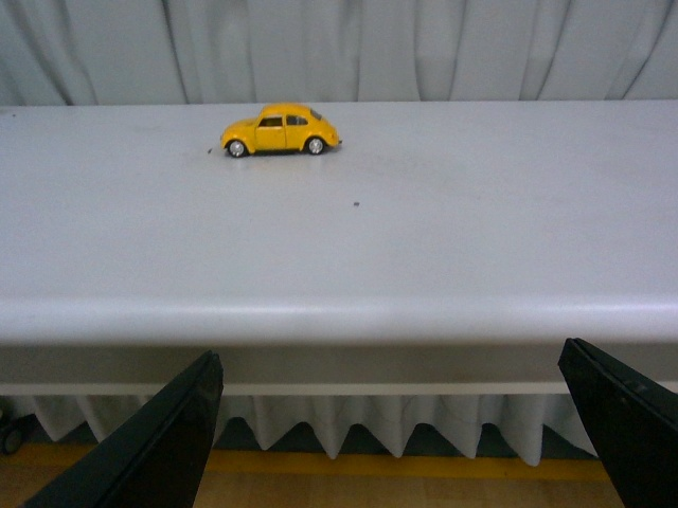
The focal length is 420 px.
<question>how long is the thing, the toy @ (286, 126)
A rough figure will do. Tell me briefly.</question>
<answer>It's 115 mm long.</answer>
